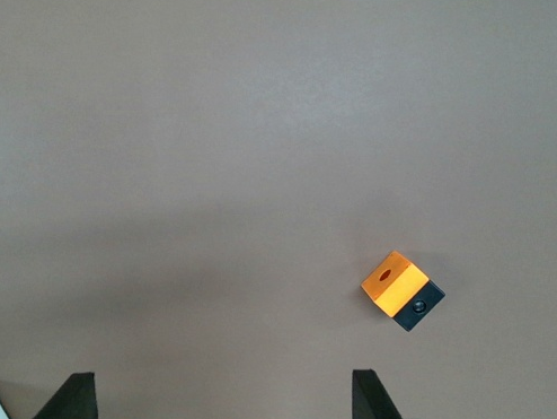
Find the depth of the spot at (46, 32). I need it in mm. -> 568
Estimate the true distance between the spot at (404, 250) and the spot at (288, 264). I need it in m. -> 0.169
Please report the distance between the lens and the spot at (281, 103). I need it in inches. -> 23.6
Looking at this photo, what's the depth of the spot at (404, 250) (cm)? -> 63.8
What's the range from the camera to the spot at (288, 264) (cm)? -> 63.2
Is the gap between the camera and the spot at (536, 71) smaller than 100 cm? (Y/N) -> Y
